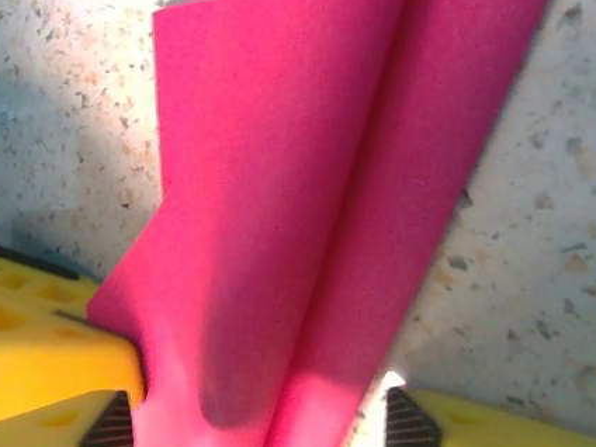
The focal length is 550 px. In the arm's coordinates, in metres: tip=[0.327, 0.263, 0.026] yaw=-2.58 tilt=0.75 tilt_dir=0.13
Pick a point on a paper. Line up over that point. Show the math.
Paper: at (332, 99)
Going straight down, the gripper lands at: (301, 391)
Gap right in the picture ≈ 0.011 m
Gap up in the picture ≈ 0.052 m
Picture right, in the arm's axes = (cos(yaw), sin(yaw)) = (cos(-2.58), sin(-2.58)) = (-0.846, -0.533)
Picture up, in the arm's axes = (-sin(yaw), cos(yaw)) = (0.533, -0.846)
Move = gap right * picture right + gap up * picture up = 0.011 * (-0.846, -0.533) + 0.052 * (0.533, -0.846) = (0.018, -0.050) m
Target = tip + move = (0.327, 0.263) + (0.018, -0.050) = (0.345, 0.213) m
Distance to move = sqrt(0.018^2 + (-0.050)^2) = 0.053 m
Lined up to begin with (within 0.02 m)? 0.053 >= 0.02, so no
